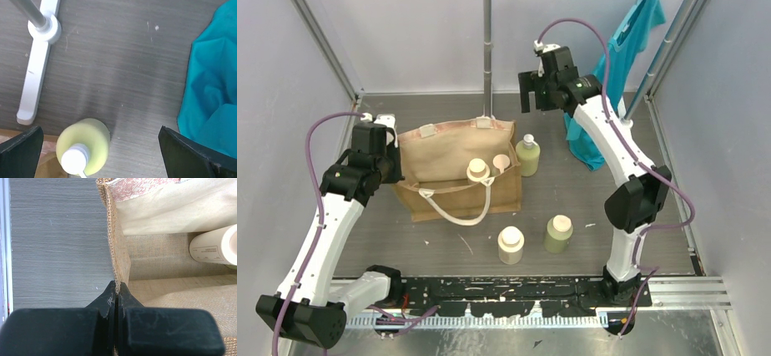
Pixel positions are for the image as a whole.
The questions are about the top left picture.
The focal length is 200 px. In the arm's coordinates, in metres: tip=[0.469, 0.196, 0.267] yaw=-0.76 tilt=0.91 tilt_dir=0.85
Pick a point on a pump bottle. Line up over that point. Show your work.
Pump bottle: pixel (83, 147)
Spot straight below the gripper: (108, 121)
Offset right in the image ≈ -0.028 m
Offset up in the image ≈ -0.028 m
Image right, in the arm's axes = (cos(yaw), sin(yaw)) = (cos(-0.76), sin(-0.76)) = (0.725, -0.689)
Image up, in the arm's axes = (-sin(yaw), cos(yaw)) = (0.689, 0.725)
Move = offset right × image right + offset up × image up = -0.028 × (0.725, -0.689) + (-0.028) × (0.689, 0.725) = (-0.040, -0.001) m
Goal = tip + move = (0.469, 0.196) + (-0.040, -0.001) = (0.429, 0.195) m
Distance to move = √((-0.040)² + (-0.001)²) = 0.040 m
Lined up to begin with (within 0.02 m)? 0.040 ≥ 0.02, so no
